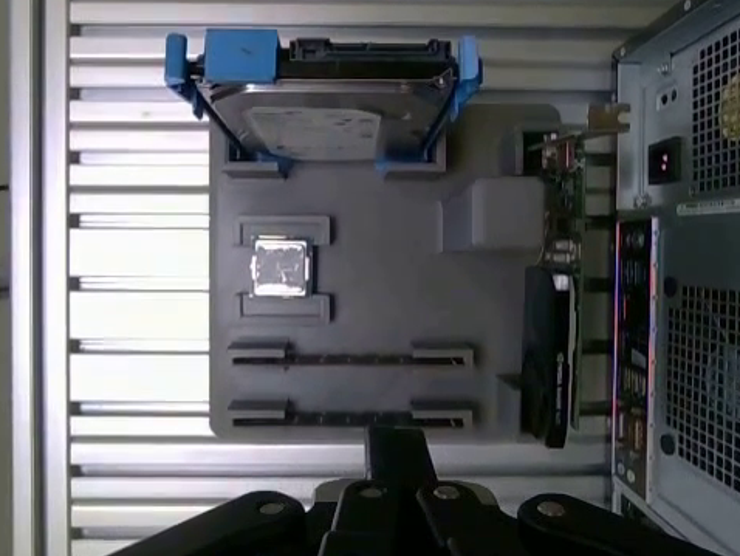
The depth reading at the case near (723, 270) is 275 mm.
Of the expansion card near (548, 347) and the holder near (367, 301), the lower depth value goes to the expansion card.
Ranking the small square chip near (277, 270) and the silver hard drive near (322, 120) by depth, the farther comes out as the small square chip.
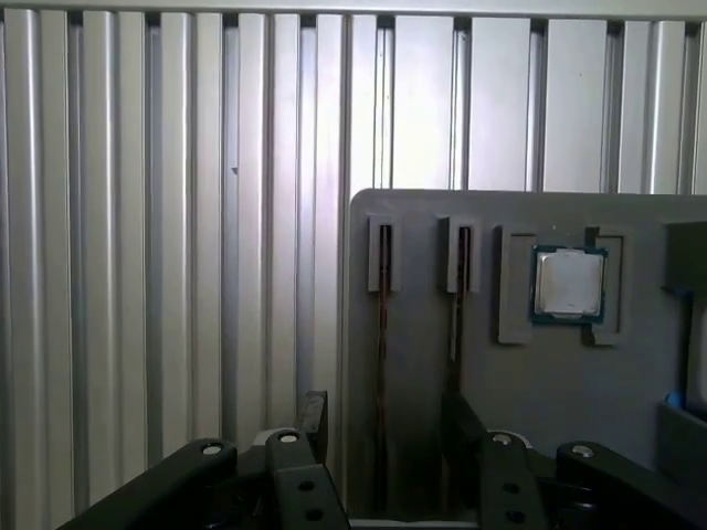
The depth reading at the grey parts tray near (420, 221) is 217 mm.
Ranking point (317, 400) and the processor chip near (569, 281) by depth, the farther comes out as the processor chip near (569, 281).
